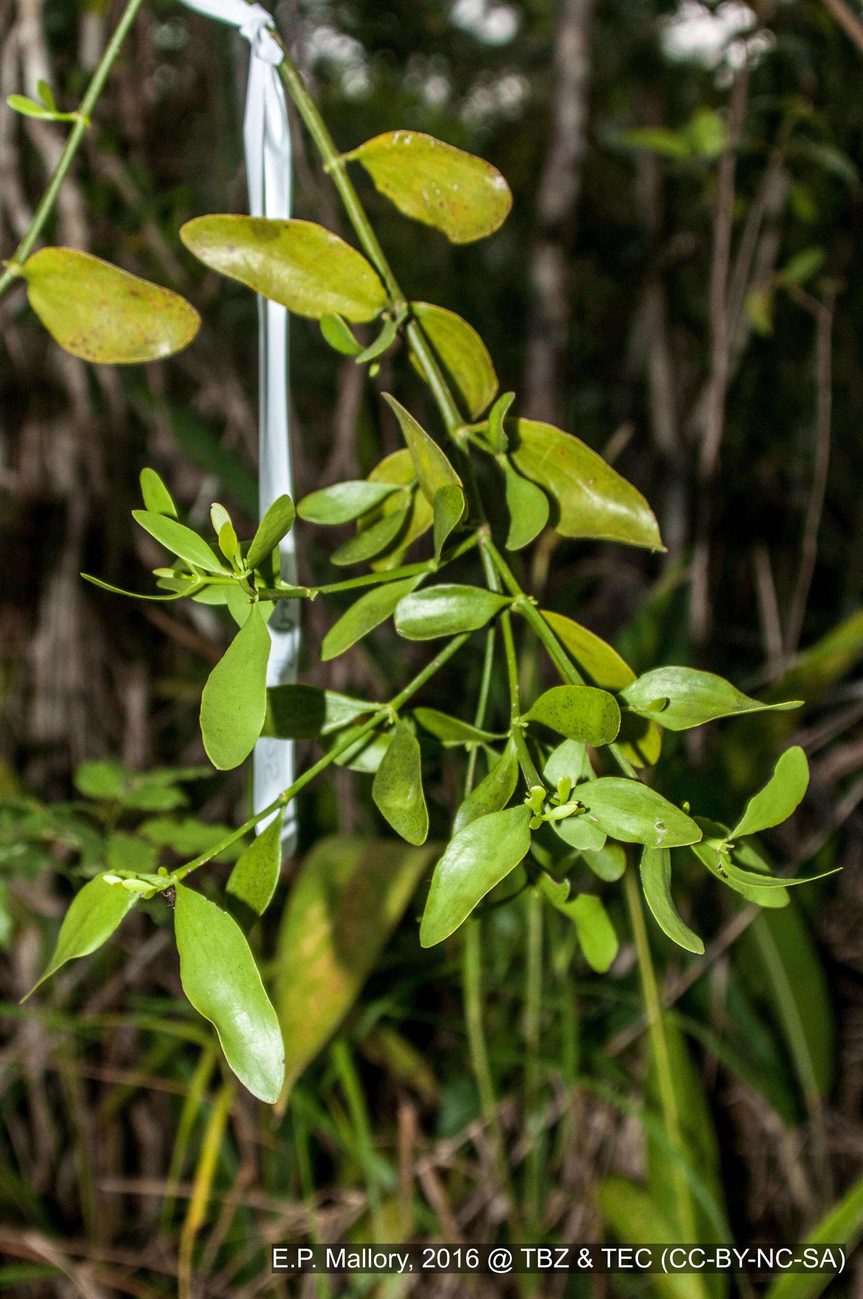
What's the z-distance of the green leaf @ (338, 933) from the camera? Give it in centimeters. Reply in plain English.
Seen from the camera, the green leaf @ (338, 933) lies at a depth of 51.5 cm.
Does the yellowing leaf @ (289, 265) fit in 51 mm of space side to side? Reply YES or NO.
YES
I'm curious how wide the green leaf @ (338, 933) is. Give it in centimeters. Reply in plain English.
The width across the green leaf @ (338, 933) works out to 4.7 cm.
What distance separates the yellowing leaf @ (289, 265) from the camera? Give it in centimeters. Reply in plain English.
The yellowing leaf @ (289, 265) sits 28.2 cm from the camera.
